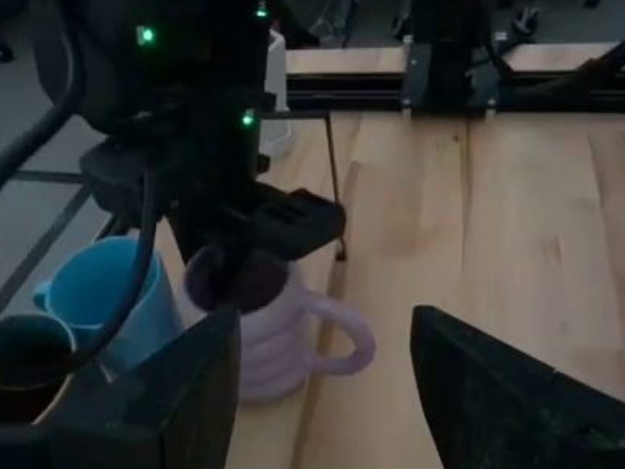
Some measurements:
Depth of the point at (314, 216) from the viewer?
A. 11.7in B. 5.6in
A. 11.7in
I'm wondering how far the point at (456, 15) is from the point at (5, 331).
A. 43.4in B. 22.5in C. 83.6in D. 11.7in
B. 22.5in
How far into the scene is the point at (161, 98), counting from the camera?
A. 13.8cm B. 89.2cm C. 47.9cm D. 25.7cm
D. 25.7cm
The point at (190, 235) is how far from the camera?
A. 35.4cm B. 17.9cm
A. 35.4cm
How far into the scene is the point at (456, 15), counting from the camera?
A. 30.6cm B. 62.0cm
B. 62.0cm
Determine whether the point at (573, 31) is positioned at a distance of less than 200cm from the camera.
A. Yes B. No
B. No
